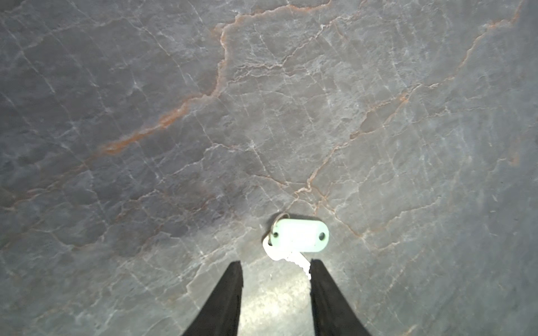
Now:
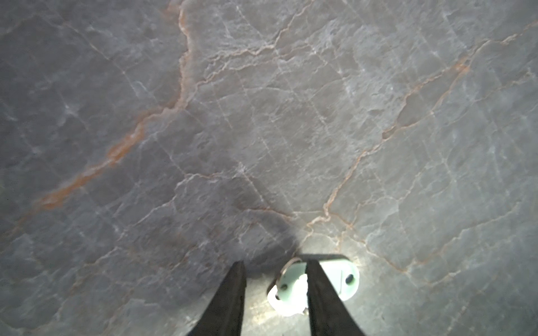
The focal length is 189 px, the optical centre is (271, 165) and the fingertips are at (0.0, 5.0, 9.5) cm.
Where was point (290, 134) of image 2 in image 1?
[288, 126]
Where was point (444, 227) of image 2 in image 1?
[389, 207]
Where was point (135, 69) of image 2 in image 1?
[186, 65]
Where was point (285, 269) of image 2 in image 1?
[276, 221]
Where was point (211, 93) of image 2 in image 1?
[236, 89]
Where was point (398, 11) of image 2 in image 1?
[364, 56]
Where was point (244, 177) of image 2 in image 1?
[254, 151]
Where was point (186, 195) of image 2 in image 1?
[211, 158]
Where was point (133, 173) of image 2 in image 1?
[175, 137]
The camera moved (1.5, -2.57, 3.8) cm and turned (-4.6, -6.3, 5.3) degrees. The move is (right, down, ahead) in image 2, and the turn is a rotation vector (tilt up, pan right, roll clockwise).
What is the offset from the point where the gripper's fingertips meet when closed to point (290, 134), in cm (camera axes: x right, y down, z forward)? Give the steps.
Same point in image 1: (288, 126)
Lens distortion: small
With the camera's turn undone = (288, 126) rotated by (4.6, 6.3, -5.3) degrees = (305, 107)
Disparity in y = 107 − 134 = -27 px
Pixels from centre = 107 − 165 = -58 px
Depth = (focal length × move down − pixels from centre × move ahead) / disparity = (189 × (-2.57) − (-58) × 3.8) / (-27) = (-485.73 − (-220.4)) / (-27) = -265.33 / (-27) = 9.8 cm
Right of the camera = (x − centre x) × depth / focal length = (290 − 271) × 9.8 / 189 = 1.0 cm
Down from the camera = (y − centre y) × depth / focal length = (134 − 165) × 9.8 / 189 = -1.6 cm
From the fingertips = (right, down, depth) − fingertips = (1.0, -1.6, 9.8) − (0.0, 5.0, 9.5) = (1.0, -6.6, 0.3) cm
Between the fingers? no
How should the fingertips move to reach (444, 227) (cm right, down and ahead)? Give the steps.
Same point in image 1: (389, 207)
Lens distortion: small
With the camera's turn undone = (389, 207) rotated by (4.6, 6.3, -5.3) degrees = (421, 181)
Disparity in y = 181 − 227 = -46 px
Pixels from centre = 181 − 165 = 16 px
Depth = (focal length × move down − pixels from centre × move ahead) / disparity = (189 × (-2.57) − 16 × 3.8) / (-46) = (-485.73 − 60.8) / (-46) = -546.53 / (-46) = 11.9 cm
Right of the camera ≈ 10.9 cm
Down from the camera ≈ 3.6 cm
From the fingertips = (right, down, depth) − fingertips = (10.9, 3.6, 11.9) − (0.0, 5.0, 9.5) = (10.9, -1.4, 2.4) cm
Between the fingers? no
